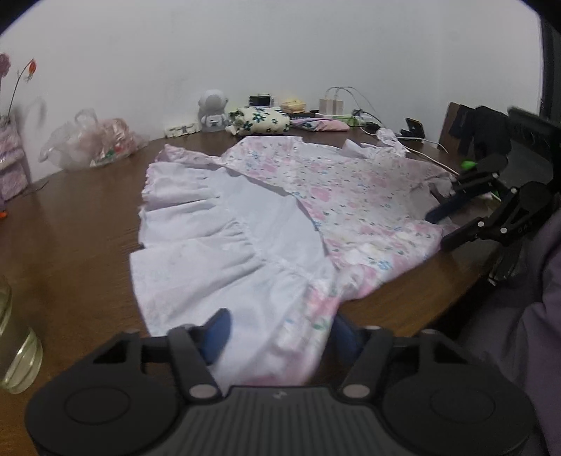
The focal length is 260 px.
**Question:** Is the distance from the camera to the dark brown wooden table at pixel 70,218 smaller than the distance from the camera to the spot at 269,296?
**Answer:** nope

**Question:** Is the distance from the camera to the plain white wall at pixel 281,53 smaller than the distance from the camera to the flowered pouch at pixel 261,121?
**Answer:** nope

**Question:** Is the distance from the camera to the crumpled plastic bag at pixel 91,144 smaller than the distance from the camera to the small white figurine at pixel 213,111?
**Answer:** yep

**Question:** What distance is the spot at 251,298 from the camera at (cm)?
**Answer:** The camera is 16.3 cm from the spot at 251,298.

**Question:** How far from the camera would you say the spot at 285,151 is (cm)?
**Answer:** That's 41.4 cm.

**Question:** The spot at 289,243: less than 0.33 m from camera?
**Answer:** yep

